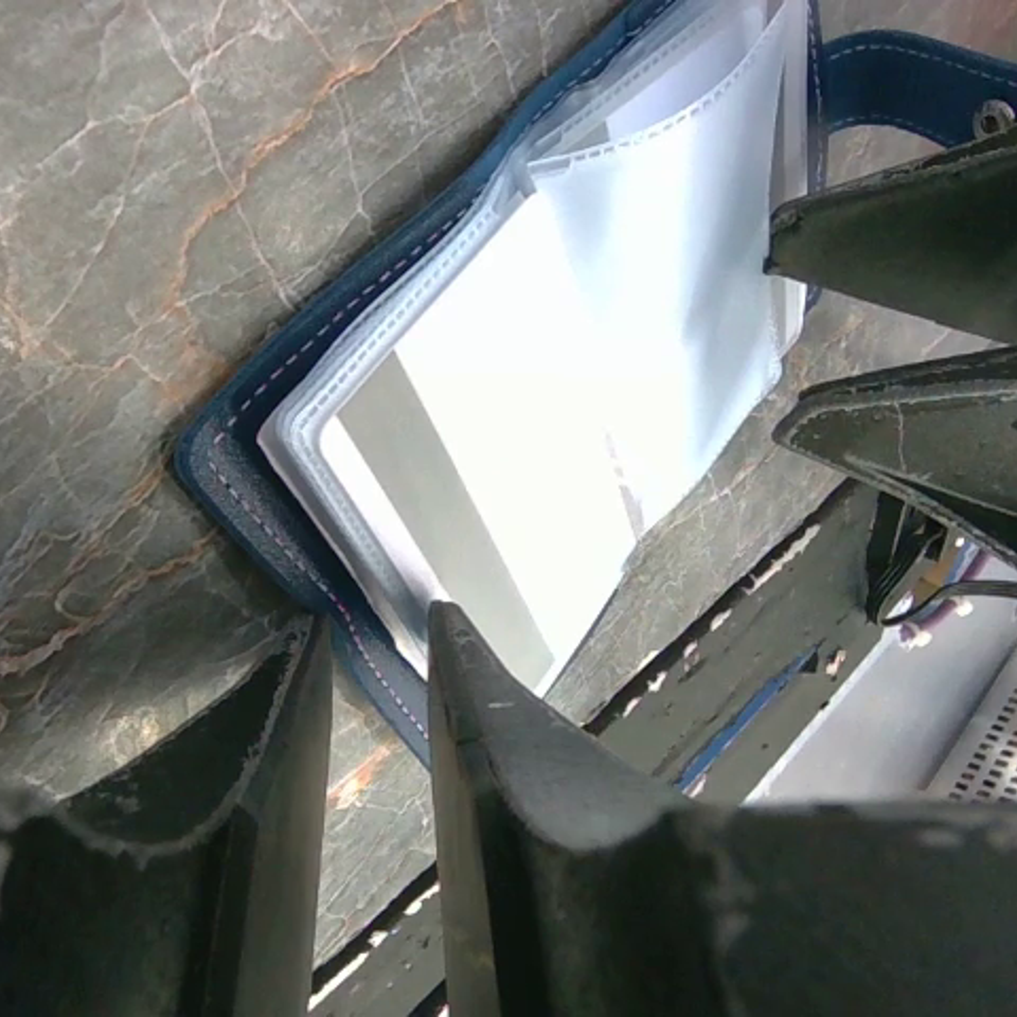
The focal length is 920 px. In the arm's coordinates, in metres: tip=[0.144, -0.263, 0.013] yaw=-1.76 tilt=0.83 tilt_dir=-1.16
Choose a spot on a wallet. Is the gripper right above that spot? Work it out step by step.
Wallet: at (893, 79)
Where the gripper would land: (375, 625)
Gap right in the image ≈ 0.136 m
Gap up in the image ≈ 0.079 m
Image right, in the arm's axes = (cos(yaw), sin(yaw)) = (cos(-1.76), sin(-1.76)) = (-0.188, -0.982)
Image up, in the arm's axes = (-sin(yaw), cos(yaw)) = (0.982, -0.188)
Move = gap right * image right + gap up * image up = 0.136 * (-0.188, -0.982) + 0.079 * (0.982, -0.188) = (0.052, -0.148) m
Target = tip + move = (0.144, -0.263) + (0.052, -0.148) = (0.196, -0.411) m
Length of the move = sqrt(0.052^2 + (-0.148)^2) = 0.157 m
Lined up (within 0.02 m)? 0.157 >= 0.02, so no
